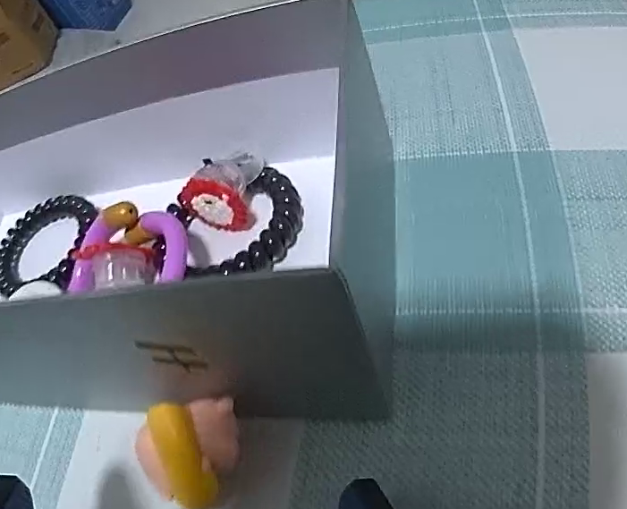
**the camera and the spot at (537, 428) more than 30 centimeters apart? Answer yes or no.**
No

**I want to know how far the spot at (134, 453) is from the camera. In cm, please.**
Approx. 14.3 centimeters

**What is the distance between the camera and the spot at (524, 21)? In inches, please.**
Approx. 8.4 inches

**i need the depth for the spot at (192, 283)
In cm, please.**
Approx. 9.1 centimeters

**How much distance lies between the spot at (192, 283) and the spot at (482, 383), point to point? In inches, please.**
Approx. 3.1 inches

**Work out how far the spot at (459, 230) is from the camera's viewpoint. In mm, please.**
Approx. 161 millimeters

